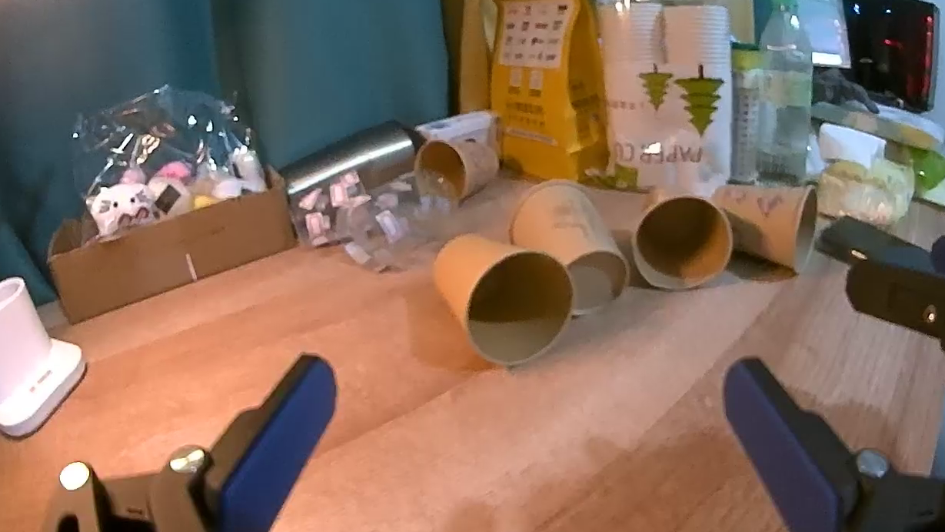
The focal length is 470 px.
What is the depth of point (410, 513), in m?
0.173
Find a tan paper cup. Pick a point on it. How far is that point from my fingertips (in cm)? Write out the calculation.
Where the fingertips would meet: at (523, 354), depth ≈ 13.1 cm
Tan paper cup: at (557, 220), depth ≈ 31.4 cm
Forward = object depth − fingertip depth = 31.4 − 13.1 = 18.3 cm
Right of the fingertips ≈ 2.2 cm
Down from the fingertips ≈ -4.2 cm
Straight-line distance = √(forward² + right² + down²) = √(18.3² + 2.2² + (-4.2)²) = 18.9 cm
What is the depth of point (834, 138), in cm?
41.0
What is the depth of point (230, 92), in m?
0.430
